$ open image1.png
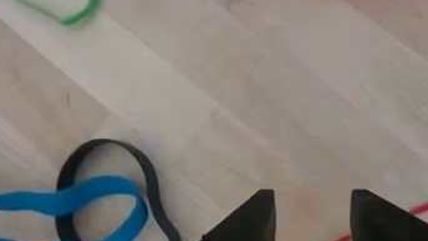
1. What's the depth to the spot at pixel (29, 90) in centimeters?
26.7
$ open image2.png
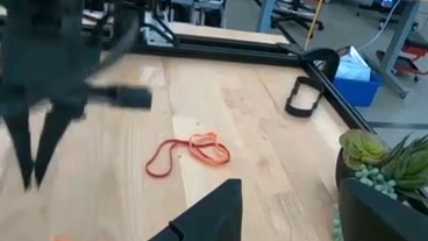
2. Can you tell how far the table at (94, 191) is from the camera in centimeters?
42.0
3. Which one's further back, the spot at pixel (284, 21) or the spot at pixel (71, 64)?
spot at pixel (284, 21)
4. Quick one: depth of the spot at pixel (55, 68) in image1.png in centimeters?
26.4
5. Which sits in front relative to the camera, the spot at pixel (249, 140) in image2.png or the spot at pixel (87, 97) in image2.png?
spot at pixel (87, 97) in image2.png
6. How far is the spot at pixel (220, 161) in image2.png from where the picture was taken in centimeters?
49.5
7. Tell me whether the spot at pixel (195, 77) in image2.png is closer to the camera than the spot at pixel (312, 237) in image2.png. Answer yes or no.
no
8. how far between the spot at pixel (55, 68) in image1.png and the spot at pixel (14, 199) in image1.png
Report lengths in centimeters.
8.2
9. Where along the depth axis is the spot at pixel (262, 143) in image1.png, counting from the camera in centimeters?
22.0
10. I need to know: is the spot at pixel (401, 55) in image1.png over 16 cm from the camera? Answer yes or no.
yes
